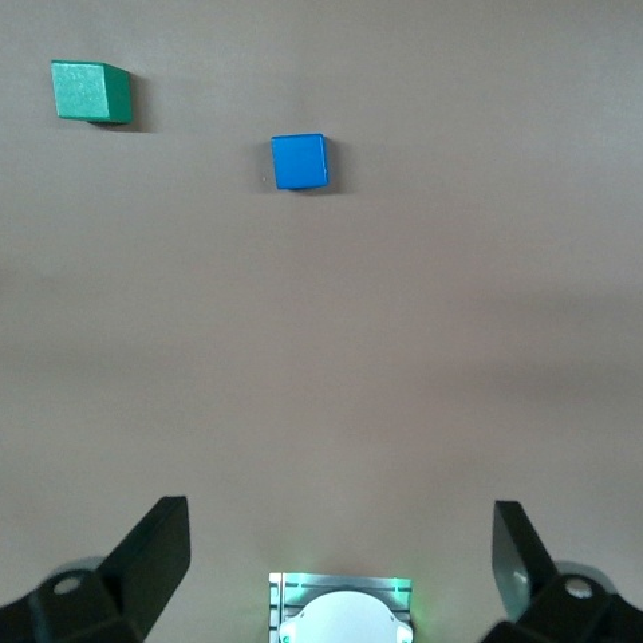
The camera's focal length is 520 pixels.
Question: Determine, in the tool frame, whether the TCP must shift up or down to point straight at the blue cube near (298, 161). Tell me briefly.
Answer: You'd move up.

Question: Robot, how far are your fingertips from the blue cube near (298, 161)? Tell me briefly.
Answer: The fingertips are 0.405 m from the blue cube near (298, 161).

